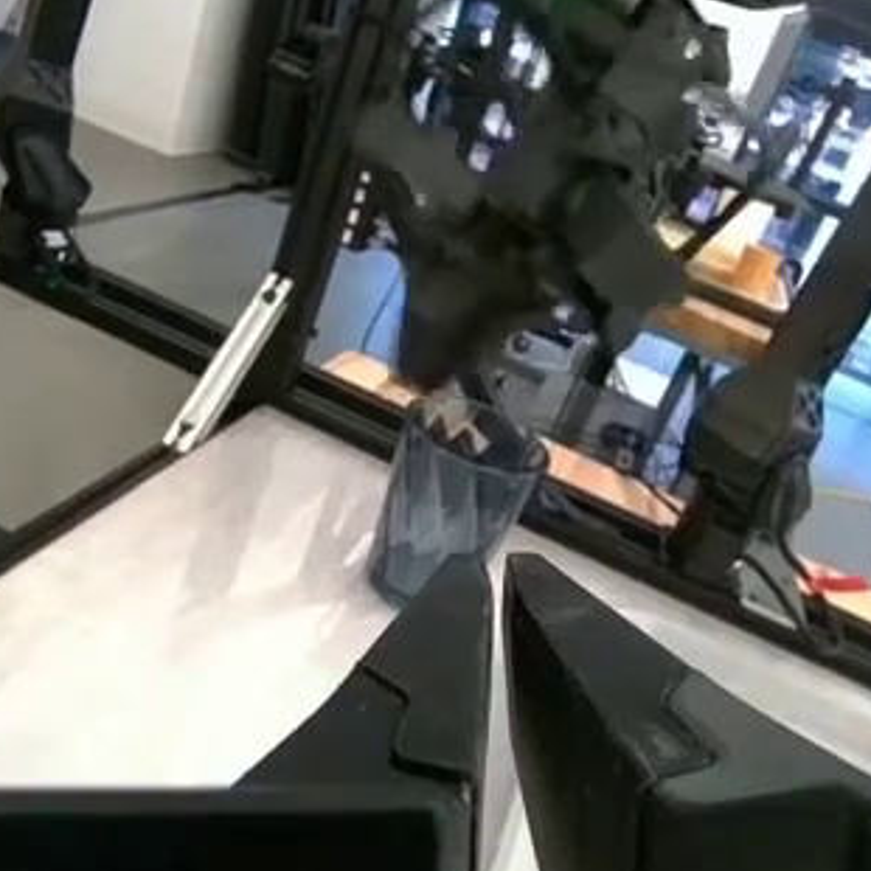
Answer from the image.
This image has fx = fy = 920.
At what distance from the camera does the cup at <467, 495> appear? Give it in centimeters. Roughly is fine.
It's 52 cm away.
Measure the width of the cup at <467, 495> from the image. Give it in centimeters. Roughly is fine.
Something like 7 cm.
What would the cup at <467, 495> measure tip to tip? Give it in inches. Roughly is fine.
5 in end to end.
